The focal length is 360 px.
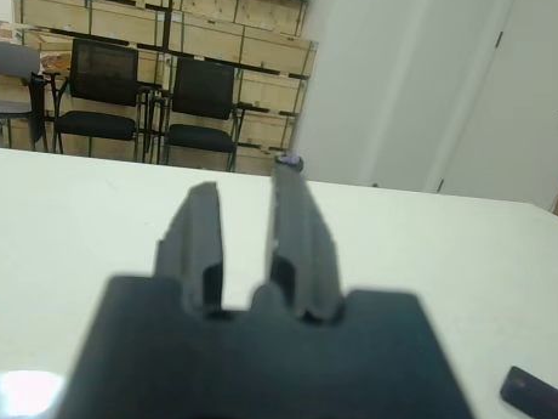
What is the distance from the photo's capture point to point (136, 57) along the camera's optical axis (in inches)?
85.29

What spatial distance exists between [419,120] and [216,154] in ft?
4.750

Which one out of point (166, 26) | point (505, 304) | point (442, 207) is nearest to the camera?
point (505, 304)

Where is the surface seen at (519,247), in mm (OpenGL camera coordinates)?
(374, -59, -601)

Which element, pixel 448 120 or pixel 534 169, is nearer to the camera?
pixel 534 169

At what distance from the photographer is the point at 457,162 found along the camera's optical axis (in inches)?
104.92

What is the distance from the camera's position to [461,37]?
249.5 cm

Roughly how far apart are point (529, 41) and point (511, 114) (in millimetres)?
429

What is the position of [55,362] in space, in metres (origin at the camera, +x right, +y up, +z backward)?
(-0.141, -0.097, -0.210)

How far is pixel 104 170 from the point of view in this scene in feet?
1.786

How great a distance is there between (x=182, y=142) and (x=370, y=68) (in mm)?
1370

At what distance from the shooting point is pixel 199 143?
2155 millimetres

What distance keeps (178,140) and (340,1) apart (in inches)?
53.42

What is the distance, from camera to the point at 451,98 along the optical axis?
8.609 feet

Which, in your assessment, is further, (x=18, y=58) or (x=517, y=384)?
(x=18, y=58)

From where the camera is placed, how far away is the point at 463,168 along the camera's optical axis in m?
2.607

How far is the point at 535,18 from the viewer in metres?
2.266

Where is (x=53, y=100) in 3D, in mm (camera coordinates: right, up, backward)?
(-1284, 627, -1933)

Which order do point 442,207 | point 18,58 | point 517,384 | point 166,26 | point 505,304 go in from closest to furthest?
point 517,384
point 505,304
point 442,207
point 18,58
point 166,26

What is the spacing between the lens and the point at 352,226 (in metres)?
0.534

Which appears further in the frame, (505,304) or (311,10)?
(311,10)

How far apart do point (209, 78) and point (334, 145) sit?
1016 mm

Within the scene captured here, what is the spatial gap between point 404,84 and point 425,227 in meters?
2.256
